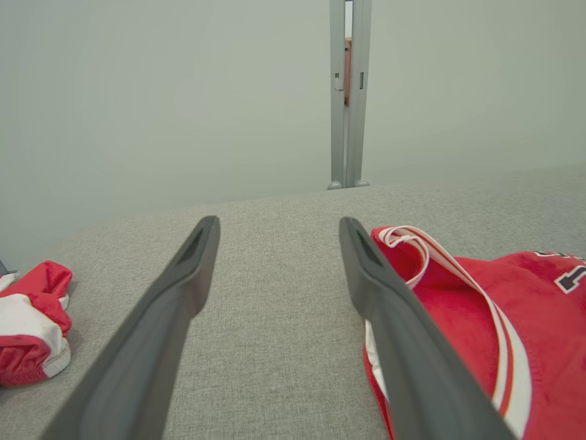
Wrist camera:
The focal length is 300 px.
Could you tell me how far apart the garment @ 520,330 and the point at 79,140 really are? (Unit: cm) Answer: 83 cm
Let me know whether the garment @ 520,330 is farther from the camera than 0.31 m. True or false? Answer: false
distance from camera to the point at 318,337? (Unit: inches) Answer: 9 in
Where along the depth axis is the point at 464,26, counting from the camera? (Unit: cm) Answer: 63 cm
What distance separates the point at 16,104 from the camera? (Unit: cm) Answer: 59 cm
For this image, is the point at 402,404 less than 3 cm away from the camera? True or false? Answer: false
